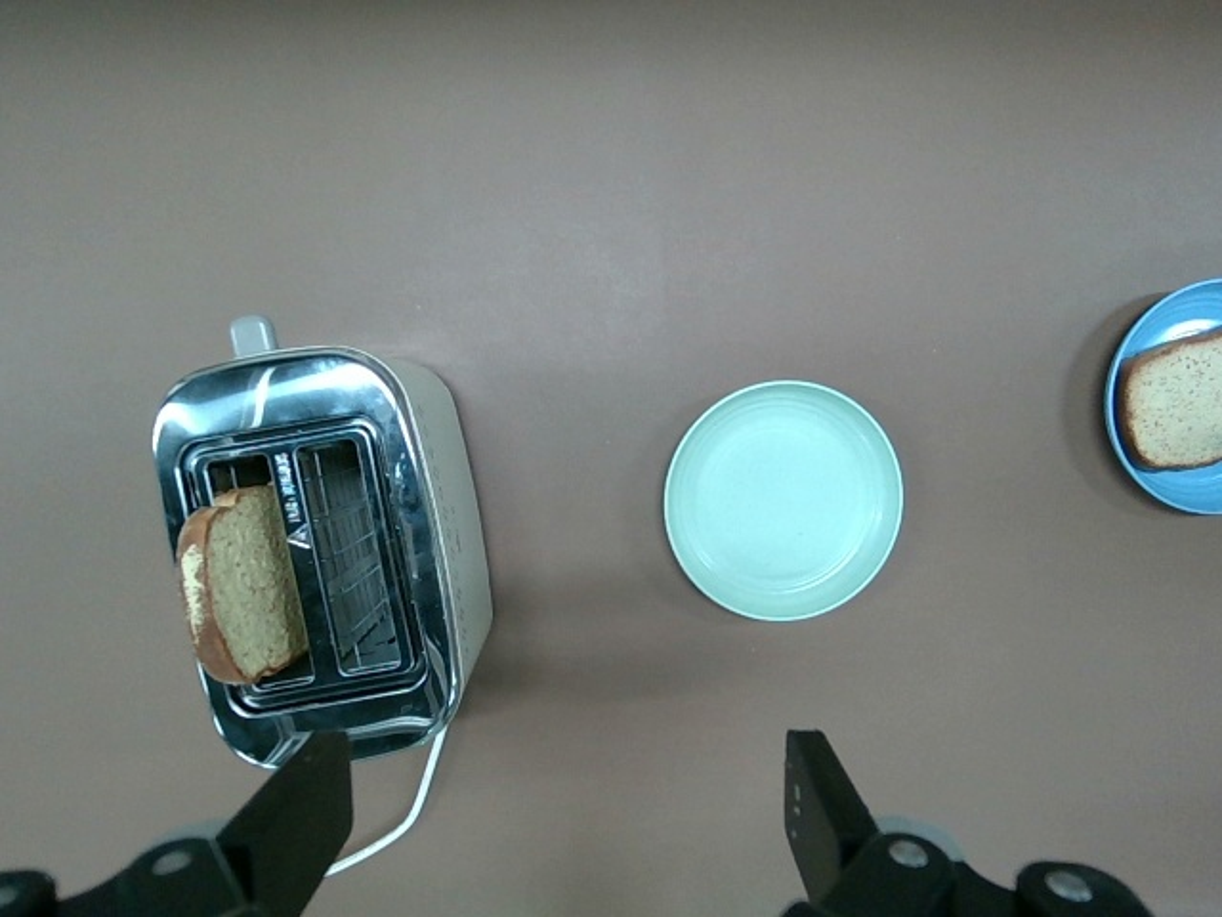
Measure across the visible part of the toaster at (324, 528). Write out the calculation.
Physical span ≈ 24.6 cm
Edges: (286, 348), (373, 755)
Span in pixels = sqrt((373 - 286)^2 + (755 - 348)^2) = 416 px
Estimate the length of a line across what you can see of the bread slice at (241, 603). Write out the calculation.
Physical span ≈ 10.5 cm
Edges: (219, 496), (258, 679)
Span in pixels = sqrt((258 - 219)^2 + (679 - 496)^2) = 187 px
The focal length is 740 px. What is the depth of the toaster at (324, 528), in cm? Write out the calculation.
Distance from the camera = focal length * physical span / span in pixels = 740 * 24.6 / 416 = 43.8 cm
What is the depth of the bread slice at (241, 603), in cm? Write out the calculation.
Distance from the camera = focal length * physical span / span in pixels = 740 * 10.5 / 187 = 41.6 cm
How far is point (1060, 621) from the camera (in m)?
0.650
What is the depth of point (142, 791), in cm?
62.4
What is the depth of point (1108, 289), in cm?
62.5
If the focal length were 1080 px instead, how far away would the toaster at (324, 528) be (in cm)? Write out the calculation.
Distance from the camera = focal length * physical span / span in pixels = 1080 * 24.6 / 416 = 63.9 cm
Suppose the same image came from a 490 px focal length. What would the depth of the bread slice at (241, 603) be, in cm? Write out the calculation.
Distance from the camera = focal length * physical span / span in pixels = 490 * 10.5 / 187 = 27.5 cm
